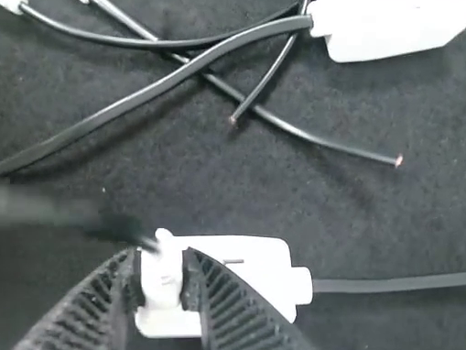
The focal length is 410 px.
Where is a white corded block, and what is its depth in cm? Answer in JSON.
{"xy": [366, 26], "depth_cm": 14.3}
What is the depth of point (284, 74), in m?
0.157
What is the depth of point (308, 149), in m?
0.154
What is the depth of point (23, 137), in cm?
14.9
